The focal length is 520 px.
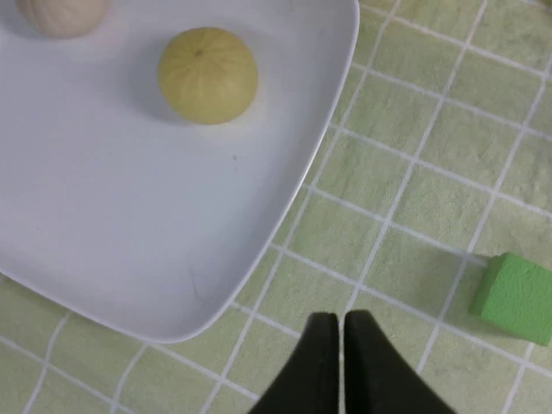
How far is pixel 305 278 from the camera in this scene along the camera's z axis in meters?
0.300

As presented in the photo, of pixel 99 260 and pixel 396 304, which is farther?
pixel 99 260

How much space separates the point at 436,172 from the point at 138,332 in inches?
7.47

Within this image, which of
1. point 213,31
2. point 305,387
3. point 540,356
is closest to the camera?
point 305,387

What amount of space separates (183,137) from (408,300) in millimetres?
166

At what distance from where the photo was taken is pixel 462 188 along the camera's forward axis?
0.293m

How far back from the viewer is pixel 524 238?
0.924ft

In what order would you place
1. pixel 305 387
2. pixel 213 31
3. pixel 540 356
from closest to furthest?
pixel 305 387, pixel 540 356, pixel 213 31

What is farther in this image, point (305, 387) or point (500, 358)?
point (500, 358)

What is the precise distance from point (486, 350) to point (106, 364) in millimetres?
215

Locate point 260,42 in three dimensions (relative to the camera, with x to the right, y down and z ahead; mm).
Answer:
(-10, -102, 328)

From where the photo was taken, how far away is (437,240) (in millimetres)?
290

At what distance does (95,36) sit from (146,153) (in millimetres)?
88

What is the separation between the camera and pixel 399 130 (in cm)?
30.7

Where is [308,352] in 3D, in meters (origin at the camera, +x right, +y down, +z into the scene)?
(0.006, 0.026, 0.094)

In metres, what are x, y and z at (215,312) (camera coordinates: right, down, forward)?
(-0.032, 0.056, 0.280)

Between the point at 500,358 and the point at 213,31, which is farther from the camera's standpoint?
the point at 213,31

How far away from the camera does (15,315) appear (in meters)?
0.326

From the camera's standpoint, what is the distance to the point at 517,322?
24.2cm

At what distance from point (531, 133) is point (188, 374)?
9.41 inches

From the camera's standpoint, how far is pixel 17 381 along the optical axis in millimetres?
318

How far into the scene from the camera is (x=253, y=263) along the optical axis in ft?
0.932

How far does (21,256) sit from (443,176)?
0.256 meters
